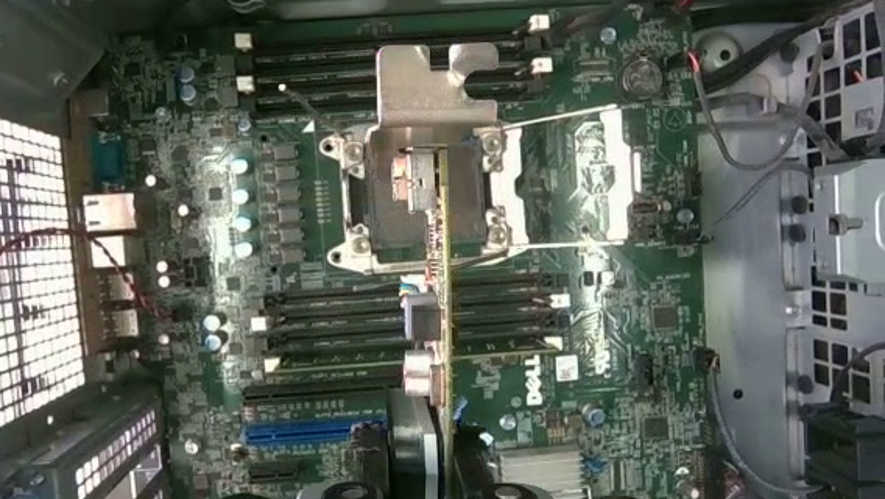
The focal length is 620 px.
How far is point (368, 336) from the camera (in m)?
0.313
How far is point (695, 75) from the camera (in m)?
0.295
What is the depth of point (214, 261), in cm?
31.2
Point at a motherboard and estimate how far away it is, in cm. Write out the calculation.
Pixel: (278, 262)
Edges: (135, 273), (702, 262)
Span in the image = √((702 - 135)² + (273 - 262)²) = 567 px
Physical span ≈ 29.1 cm
Depth = focal length · physical span / span in the image = 620 · 29.1 / 567 = 31.8 cm
